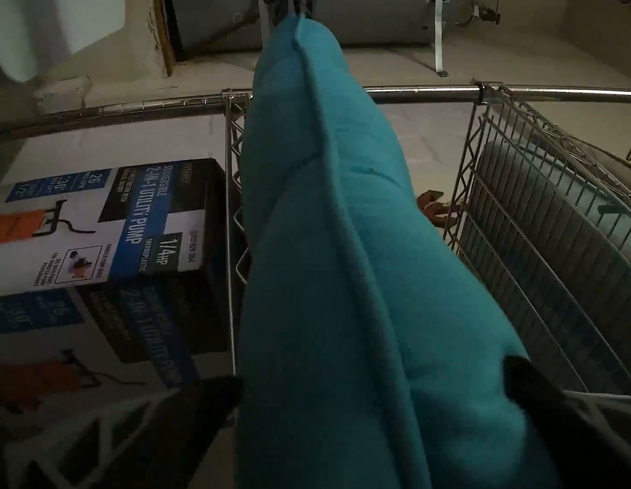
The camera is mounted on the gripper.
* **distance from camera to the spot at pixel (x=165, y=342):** 40.4 centimeters
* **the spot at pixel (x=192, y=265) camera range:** 35.8 centimeters
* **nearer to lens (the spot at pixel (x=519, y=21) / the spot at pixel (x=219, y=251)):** the spot at pixel (x=219, y=251)
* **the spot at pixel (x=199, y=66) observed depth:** 203.9 centimeters
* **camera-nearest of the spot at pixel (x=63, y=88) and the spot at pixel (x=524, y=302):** the spot at pixel (x=524, y=302)
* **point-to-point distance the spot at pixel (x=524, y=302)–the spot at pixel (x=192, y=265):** 46.3 centimeters
